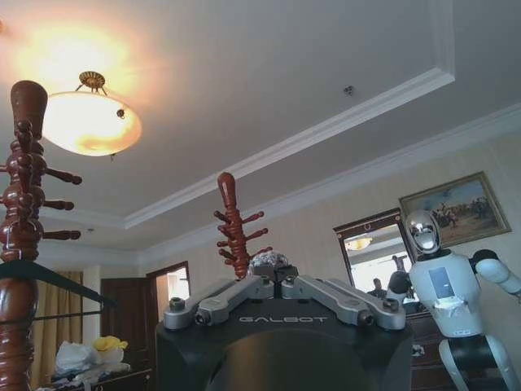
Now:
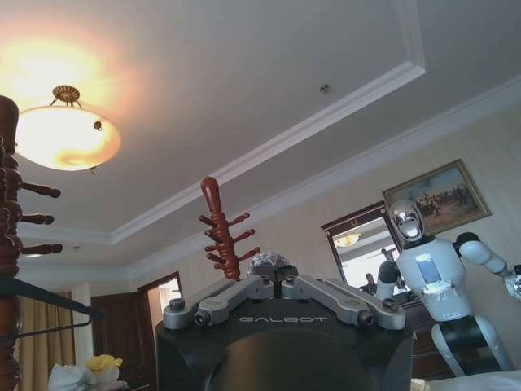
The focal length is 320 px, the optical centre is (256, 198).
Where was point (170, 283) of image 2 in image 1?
[178, 272]
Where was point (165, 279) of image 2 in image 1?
[174, 267]
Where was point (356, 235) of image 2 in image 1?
[367, 240]
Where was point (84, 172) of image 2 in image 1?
[103, 158]
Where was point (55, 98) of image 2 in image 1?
[81, 84]
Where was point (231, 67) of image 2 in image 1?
[256, 63]
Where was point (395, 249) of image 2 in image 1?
[406, 257]
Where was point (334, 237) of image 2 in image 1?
[345, 240]
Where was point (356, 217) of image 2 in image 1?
[369, 222]
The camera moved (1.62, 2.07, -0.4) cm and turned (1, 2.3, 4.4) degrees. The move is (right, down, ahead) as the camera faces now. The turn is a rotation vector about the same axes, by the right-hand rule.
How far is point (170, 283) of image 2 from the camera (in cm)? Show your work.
Match in image 1: (178, 272)
Lens distortion: small
Corrected for the turn = (178, 272) rotated by (-1, -2.3, -4.4) degrees = (170, 285)
Disparity in y = 285 - 283 = 2 px, too small to triangulate
Depth by eye ~ 491.7 cm
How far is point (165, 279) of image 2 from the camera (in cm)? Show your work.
Match in image 1: (174, 267)
Lens distortion: small
Corrected for the turn = (174, 267) rotated by (-1, -2.3, -4.4) degrees = (166, 280)
Disparity in x = 166 - 165 = 1 px, too small to triangulate
Depth by eye ~ 490.6 cm
